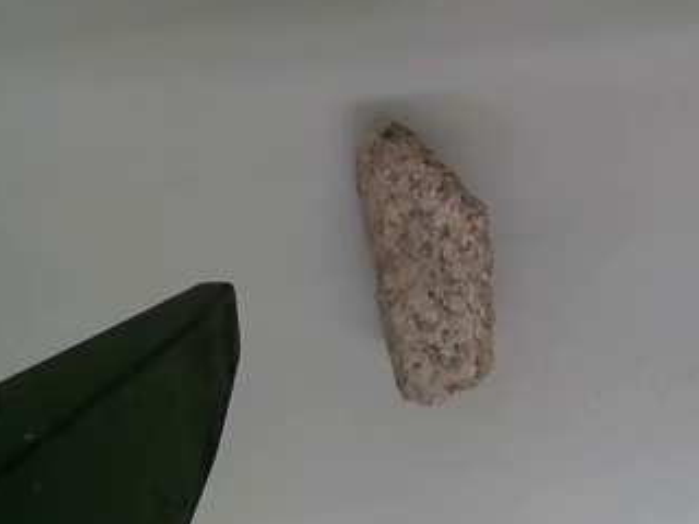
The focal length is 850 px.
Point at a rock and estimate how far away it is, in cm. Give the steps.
Location: (427, 228)
Edge pixels: (410, 131), (455, 391)
Apparent span = sqrt((455 - 410)**2 + (391 - 131)**2) = 264 px
Real span ~ 6.7 cm
Distance = focal length * real span / apparent span = 850 * 6.7 / 264 = 21.6 cm
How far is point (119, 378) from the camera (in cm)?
7.7
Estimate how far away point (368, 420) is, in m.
0.236
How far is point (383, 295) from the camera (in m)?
0.216
